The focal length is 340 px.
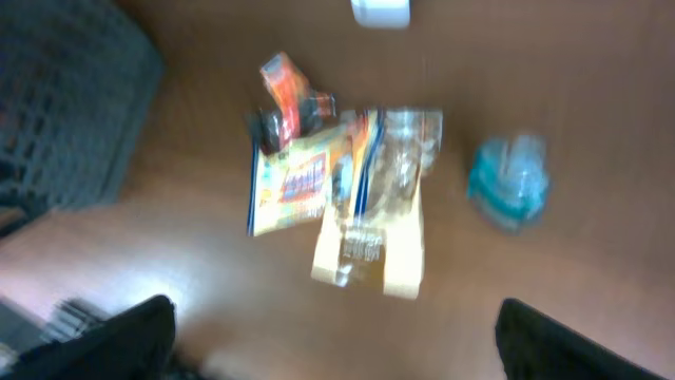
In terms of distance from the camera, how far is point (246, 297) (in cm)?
51.7

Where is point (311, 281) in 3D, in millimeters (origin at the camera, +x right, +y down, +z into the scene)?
(-33, 131, 488)

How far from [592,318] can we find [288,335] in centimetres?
37.1

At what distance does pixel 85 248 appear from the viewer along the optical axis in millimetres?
650

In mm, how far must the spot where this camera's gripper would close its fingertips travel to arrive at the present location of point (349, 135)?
362

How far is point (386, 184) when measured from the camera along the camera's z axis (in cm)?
45.7

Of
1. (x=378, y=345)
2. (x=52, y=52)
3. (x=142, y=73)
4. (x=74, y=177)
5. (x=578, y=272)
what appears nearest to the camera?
(x=578, y=272)

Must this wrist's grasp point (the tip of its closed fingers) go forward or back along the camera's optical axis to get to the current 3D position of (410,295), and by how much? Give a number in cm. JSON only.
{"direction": "forward", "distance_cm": 34.5}

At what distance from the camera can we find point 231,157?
1.900 ft

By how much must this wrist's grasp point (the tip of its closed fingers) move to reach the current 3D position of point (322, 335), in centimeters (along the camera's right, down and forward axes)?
(-1.7, 16.4, 37.2)

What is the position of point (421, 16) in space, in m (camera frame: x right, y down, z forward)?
(0.131, -0.262, 0.516)

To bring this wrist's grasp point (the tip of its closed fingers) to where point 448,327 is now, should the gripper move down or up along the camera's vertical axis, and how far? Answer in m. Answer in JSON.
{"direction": "down", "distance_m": 0.134}

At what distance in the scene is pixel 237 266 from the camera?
0.53m

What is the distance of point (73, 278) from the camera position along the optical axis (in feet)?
2.12

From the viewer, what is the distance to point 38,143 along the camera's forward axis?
50.4 centimetres

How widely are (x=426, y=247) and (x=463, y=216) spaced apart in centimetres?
6.1

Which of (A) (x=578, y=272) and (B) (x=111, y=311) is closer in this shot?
(A) (x=578, y=272)

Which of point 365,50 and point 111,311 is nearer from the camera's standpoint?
point 365,50

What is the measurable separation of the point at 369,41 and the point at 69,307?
2.336ft

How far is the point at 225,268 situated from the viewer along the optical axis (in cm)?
53.9

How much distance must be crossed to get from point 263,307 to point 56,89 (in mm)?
452

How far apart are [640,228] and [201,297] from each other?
58.8cm

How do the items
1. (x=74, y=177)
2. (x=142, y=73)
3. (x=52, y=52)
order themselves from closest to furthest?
1. (x=52, y=52)
2. (x=74, y=177)
3. (x=142, y=73)

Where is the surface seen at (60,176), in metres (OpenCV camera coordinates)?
(-0.441, -0.021, 0.545)

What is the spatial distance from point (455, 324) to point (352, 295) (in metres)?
0.13

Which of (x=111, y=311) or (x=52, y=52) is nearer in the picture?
(x=52, y=52)

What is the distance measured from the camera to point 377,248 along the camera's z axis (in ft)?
1.42
